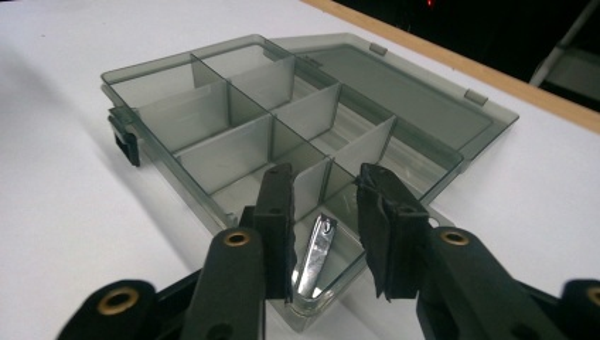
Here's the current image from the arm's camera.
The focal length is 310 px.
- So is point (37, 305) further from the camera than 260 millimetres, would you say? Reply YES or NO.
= NO
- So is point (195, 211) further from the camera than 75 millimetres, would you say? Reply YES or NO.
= YES
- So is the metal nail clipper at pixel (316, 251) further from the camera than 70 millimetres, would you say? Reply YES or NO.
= YES
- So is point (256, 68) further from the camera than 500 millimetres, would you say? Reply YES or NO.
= NO
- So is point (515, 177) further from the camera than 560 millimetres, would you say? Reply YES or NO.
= NO
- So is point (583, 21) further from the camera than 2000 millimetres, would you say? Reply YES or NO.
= NO
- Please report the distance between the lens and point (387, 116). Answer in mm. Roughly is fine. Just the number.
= 204
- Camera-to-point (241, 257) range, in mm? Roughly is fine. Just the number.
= 63
